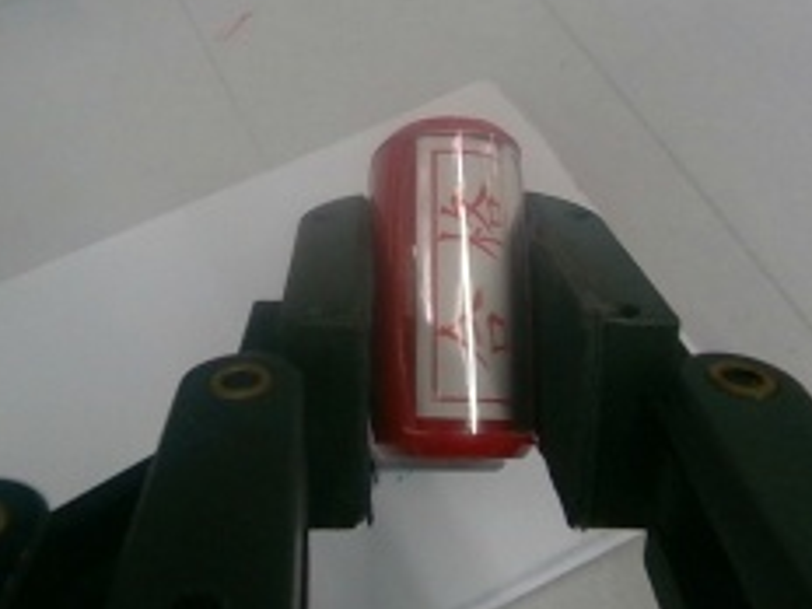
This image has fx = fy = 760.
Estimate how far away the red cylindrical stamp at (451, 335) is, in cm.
9.6
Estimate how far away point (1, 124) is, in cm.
19.8
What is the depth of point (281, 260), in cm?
17.7
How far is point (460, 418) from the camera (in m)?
0.09
